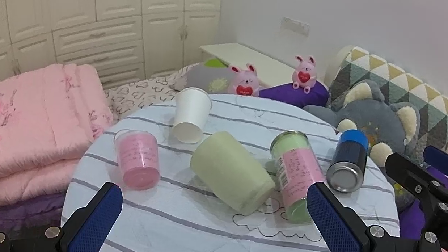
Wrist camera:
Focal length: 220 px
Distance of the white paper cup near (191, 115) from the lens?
38.4 cm
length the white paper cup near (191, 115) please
10.6 cm
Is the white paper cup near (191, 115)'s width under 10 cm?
yes
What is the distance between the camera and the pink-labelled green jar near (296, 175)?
27.0 cm
